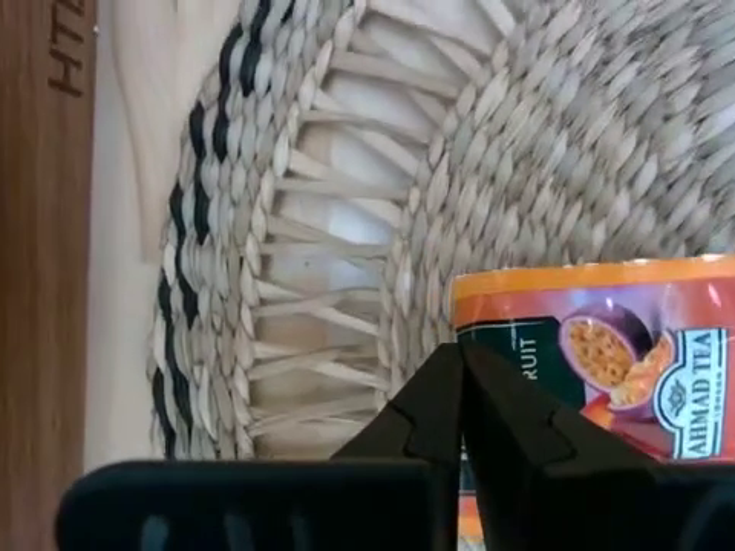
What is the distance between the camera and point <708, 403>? about 111 millimeters
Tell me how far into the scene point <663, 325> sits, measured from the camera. about 111 millimeters
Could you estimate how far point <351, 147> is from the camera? about 132 millimeters
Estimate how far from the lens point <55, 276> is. about 132 millimeters
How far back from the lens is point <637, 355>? about 112 millimeters
